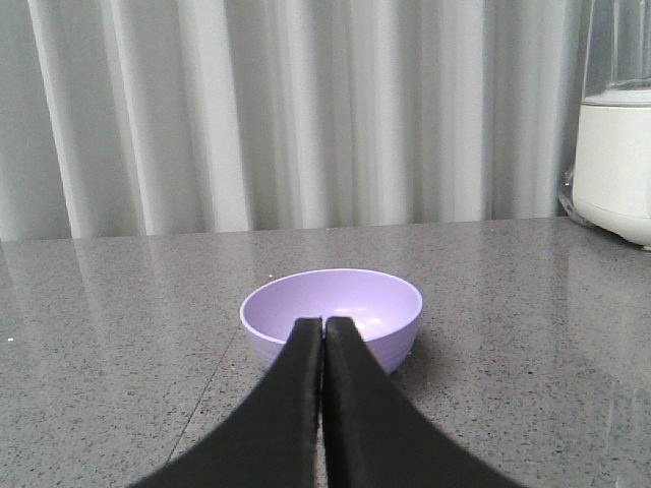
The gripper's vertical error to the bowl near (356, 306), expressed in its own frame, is 0.145 m down.
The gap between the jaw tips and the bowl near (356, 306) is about 0.309 m.
